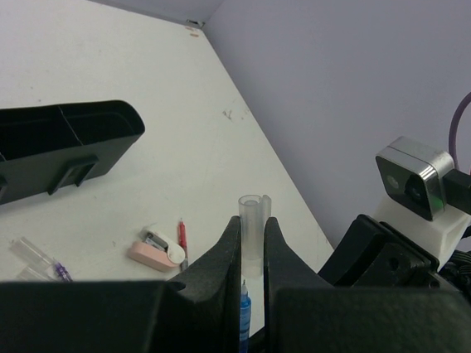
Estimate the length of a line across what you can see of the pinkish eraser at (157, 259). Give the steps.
True size ≈ 5.9 cm
Opposite edges: (131, 247), (174, 268)
Size in the image = √((174 - 131)² + (268 - 247)²) = 48 px
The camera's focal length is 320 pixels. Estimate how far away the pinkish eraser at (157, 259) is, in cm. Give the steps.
Distance from the camera = focal length × true size / size in the image = 320 × 5.9 / 48 = 39.3 cm
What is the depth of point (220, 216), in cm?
55.1
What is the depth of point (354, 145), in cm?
73.3
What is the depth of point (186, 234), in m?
0.48
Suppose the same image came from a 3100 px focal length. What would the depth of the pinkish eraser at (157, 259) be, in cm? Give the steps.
Distance from the camera = focal length × true size / size in the image = 3100 × 5.9 / 48 = 381.0 cm
